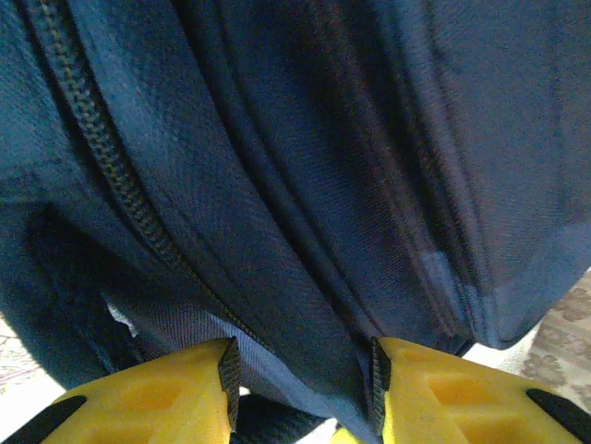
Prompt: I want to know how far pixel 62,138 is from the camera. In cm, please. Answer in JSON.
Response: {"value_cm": 6.1}

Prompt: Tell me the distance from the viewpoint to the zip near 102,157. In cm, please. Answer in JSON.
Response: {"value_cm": 6.2}

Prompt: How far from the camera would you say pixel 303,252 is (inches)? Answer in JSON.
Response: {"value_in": 3.5}

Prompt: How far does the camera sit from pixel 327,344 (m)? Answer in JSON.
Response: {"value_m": 0.090}

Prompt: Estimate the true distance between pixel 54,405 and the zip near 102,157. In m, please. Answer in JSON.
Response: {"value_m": 0.043}

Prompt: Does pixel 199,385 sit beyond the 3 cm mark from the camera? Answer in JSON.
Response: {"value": true}

